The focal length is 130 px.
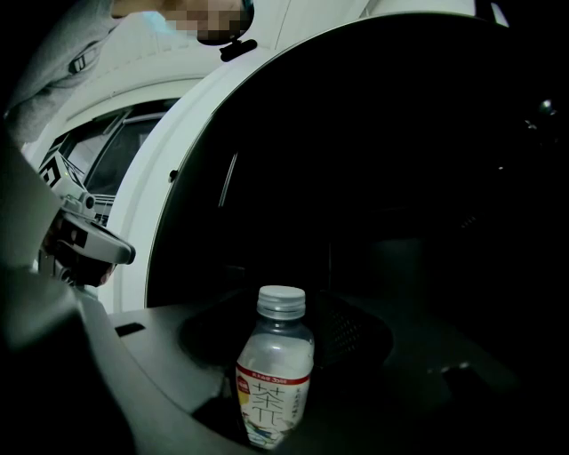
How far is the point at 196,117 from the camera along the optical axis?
453mm

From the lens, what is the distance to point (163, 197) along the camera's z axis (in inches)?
13.23

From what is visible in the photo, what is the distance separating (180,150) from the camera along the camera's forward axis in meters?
0.393
